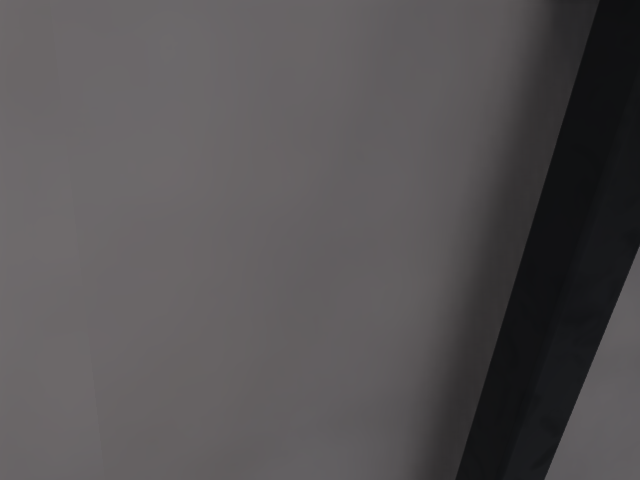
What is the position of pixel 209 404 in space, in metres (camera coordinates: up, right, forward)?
(-0.102, -0.069, 0.375)

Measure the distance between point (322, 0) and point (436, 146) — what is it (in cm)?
10.6

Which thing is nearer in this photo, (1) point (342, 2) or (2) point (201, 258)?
(1) point (342, 2)

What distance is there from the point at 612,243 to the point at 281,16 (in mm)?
202

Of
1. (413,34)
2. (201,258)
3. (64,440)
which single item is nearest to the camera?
(413,34)

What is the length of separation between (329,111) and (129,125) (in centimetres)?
9.7

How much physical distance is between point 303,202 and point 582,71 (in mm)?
154

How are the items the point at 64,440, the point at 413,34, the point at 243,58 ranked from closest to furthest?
the point at 243,58 → the point at 413,34 → the point at 64,440

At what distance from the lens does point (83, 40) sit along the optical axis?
0.823 feet

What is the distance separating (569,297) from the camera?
1.062 feet

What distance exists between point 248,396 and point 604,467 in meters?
0.412

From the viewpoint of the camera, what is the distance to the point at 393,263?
1.216 ft

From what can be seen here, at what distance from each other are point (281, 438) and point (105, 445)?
0.377 ft

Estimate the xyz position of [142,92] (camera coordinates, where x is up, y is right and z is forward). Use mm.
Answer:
(66, -79, 269)

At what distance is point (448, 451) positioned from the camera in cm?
49.1

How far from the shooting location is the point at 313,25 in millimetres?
281

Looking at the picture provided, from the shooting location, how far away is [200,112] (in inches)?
11.13

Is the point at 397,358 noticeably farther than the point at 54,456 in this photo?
Yes

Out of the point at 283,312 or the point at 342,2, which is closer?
the point at 342,2

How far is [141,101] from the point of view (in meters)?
0.271

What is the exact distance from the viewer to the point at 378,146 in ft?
1.068

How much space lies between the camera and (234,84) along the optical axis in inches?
11.10

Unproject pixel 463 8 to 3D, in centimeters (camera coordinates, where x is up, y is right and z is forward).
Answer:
(11.6, 7.2, 30.3)
